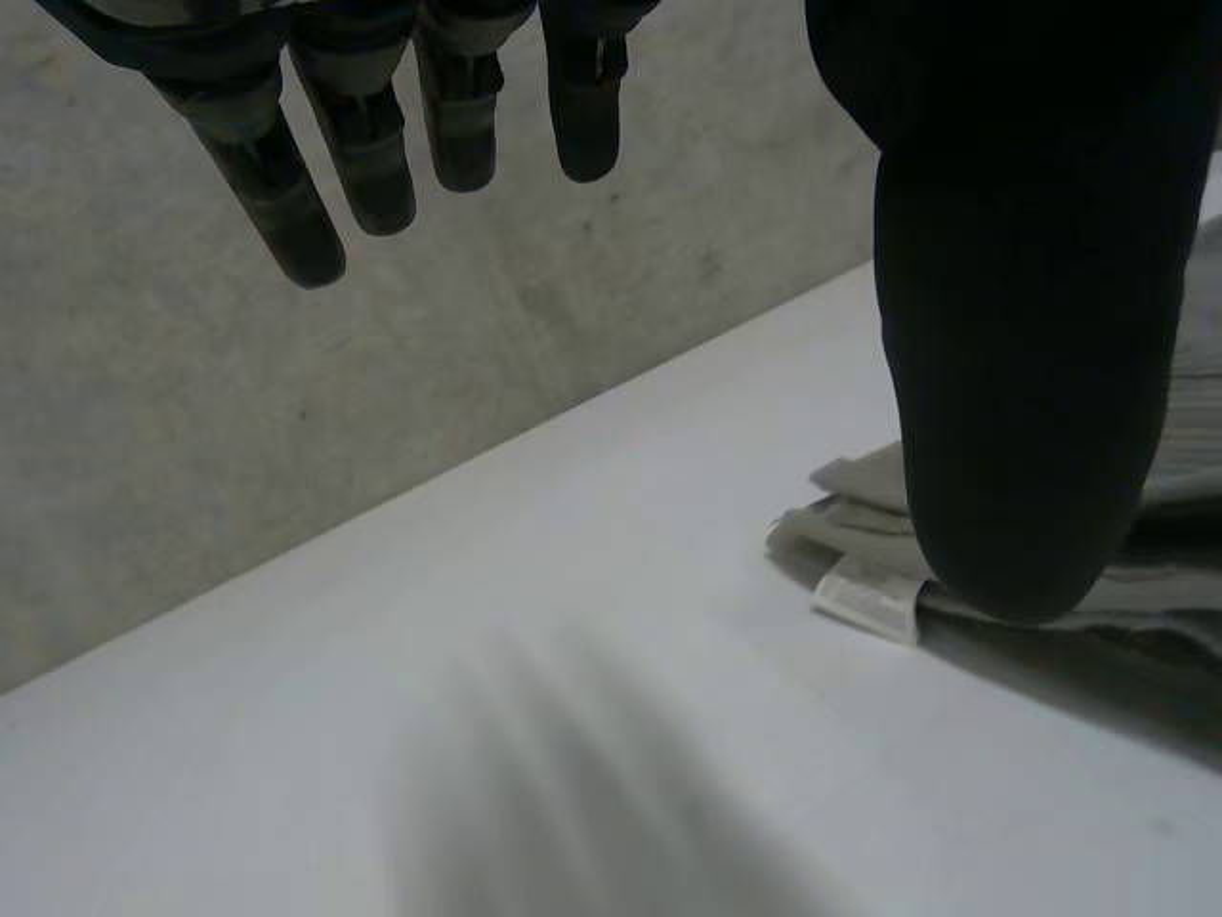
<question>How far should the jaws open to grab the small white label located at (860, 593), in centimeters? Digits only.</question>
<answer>2.2</answer>
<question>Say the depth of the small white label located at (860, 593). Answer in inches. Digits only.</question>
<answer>10.3</answer>
